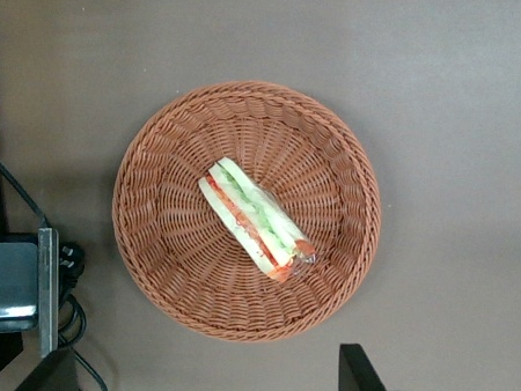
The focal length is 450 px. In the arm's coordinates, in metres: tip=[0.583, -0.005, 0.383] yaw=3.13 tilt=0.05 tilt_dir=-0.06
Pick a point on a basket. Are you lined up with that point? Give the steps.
Basket: at (159, 264)
Where the gripper would land: (273, 202)
Offset right in the picture ≈ -0.139 m
Offset up in the picture ≈ -0.084 m
Picture right, in the arm's axes = (cos(yaw), sin(yaw)) = (cos(3.13), sin(3.13)) = (-1.000, 0.012)
Picture up, in the arm's axes = (-sin(yaw), cos(yaw)) = (-0.012, -1.000)
Move = offset right × picture right + offset up × picture up = -0.139 × (-1.000, 0.012) + (-0.084) × (-0.012, -1.000) = (0.140, 0.082) m
Target = tip + move = (0.583, -0.005) + (0.140, 0.082) = (0.723, 0.077) m
Length of the move = √(0.140² + 0.082²) = 0.162 m
Lined up (within 0.02 m)? 0.162 ≥ 0.02, so no
